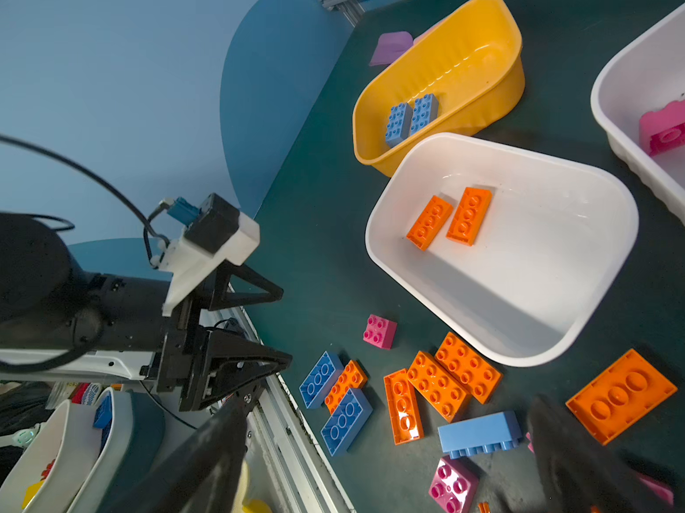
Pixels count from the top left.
Taking max over x of the image's centre point and the blue rectangular brick at <489, 433>, which would be picked, the centre or the object? Return JSON. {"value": "the object"}
If this photo were rotated 90 degrees counterclockwise, would the small pink brick at <380, 331> end up above or below the pink lego at <668, 127>? Return JSON. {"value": "below"}
Suppose the image is rotated 180 degrees. Which of the blue rectangular brick at <489, 433> or the small pink brick at <380, 331> would end up nearer the bottom edge? Return JSON. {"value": "the small pink brick"}
Rotate the picture so its left edge becomes the top. Is the pink lego at <668, 127> now above or below the blue rectangular brick at <489, 433>? Return JSON. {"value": "below"}
If this picture were rotated 90 degrees counterclockwise, which of the small pink brick at <380, 331> or the pink lego at <668, 127> would be further left? Return JSON. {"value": "the pink lego"}
